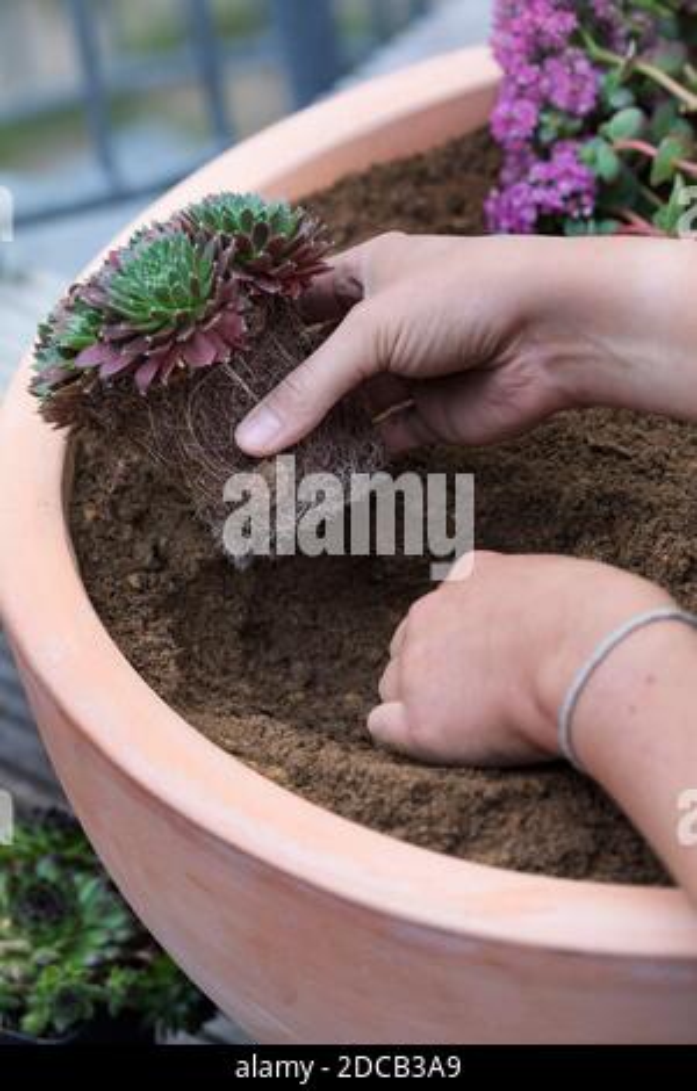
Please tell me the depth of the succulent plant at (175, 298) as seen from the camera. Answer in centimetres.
88.7
